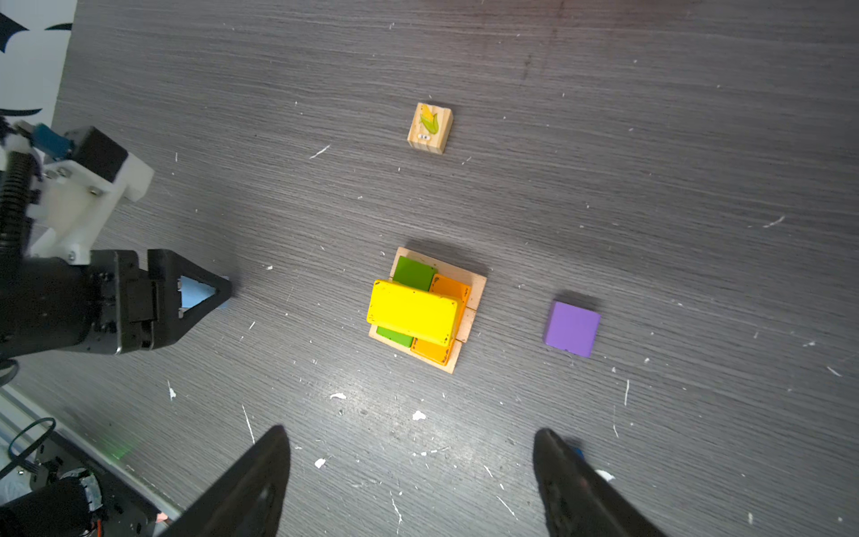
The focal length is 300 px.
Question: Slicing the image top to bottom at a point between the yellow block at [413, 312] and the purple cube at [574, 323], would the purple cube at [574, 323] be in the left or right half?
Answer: Right

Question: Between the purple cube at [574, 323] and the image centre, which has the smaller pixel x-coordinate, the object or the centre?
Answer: The centre

